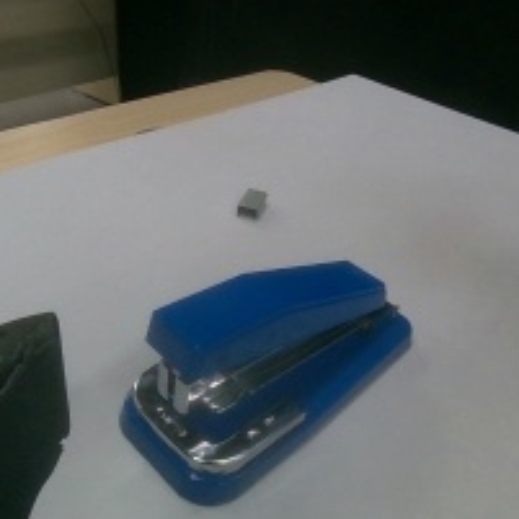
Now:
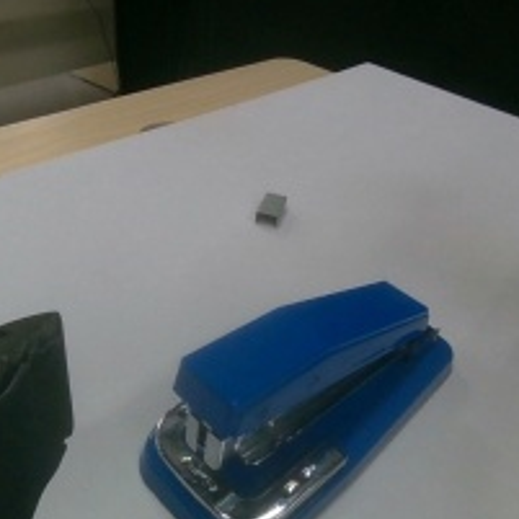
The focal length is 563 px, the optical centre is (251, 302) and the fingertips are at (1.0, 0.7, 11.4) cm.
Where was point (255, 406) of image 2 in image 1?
[215, 351]
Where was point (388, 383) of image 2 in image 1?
[348, 351]
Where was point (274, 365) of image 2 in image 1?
[235, 319]
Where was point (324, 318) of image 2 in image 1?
[283, 284]
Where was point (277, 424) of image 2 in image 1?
[240, 378]
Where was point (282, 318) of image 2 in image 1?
[245, 282]
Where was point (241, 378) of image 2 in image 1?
[203, 328]
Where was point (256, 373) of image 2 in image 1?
[218, 324]
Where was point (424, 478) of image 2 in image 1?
[379, 435]
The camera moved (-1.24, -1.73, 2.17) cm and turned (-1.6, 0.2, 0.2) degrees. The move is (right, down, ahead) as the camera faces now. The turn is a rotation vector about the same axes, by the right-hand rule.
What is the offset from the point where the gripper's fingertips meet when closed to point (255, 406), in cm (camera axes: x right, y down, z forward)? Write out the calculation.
Match in image 1: (215, 351)
Lens distortion: small
Without the rotation = (215, 351) rotated by (1.6, -0.2, -0.2) degrees = (213, 335)
Parallax in y = 335 − 406 = -71 px
Pixels from centre = 335 − 302 = 33 px
Depth = (focal length × move down − pixels from centre × move ahead) ÷ parallax = (563 × (-1.73) − 33 × 2.17) ÷ (-71) = (-973.99 − 71.61) ÷ (-71) = -1045.6 ÷ (-71) = 14.7 cm
Right of the camera = (x − centre x) × depth ÷ focal length = (255 − 251) × 14.7 ÷ 563 = 0.1 cm
Down from the camera = (y − centre y) × depth ÷ focal length = (406 − 302) × 14.7 ÷ 563 = 2.7 cm
From the fingertips = (right, down, depth) − fingertips = (0.1, 2.7, 14.7) − (1.0, 0.7, 11.4) = (-0.9, 2.0, 3.3) cm
Is that point where the fingertips would close? no
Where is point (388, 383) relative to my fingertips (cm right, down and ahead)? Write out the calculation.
Match in image 1: (348, 351)
Lens distortion: small
Without the rotation = (348, 351) rotated by (1.6, -0.2, -0.2) degrees = (346, 335)
Parallax in y = 335 − 383 = -48 px
Pixels from centre = 335 − 302 = 33 px
Depth = (focal length × move down − pixels from centre × move ahead) ÷ parallax = (563 × (-1.73) − 33 × 2.17) ÷ (-48) = (-973.99 − 71.61) ÷ (-48) = -1045.6 ÷ (-48) = 21.8 cm
Right of the camera = (x − centre x) × depth ÷ focal length = (388 − 251) × 21.8 ÷ 563 = 5.3 cm
Down from the camera = (y − centre y) × depth ÷ focal length = (383 − 302) × 21.8 ÷ 563 = 3.1 cm
From the fingertips = (right, down, depth) − fingertips = (5.3, 3.1, 21.8) − (1.0, 0.7, 11.4) = (4.3, 2.4, 10.4) cm
Is that point where the fingertips would close? no
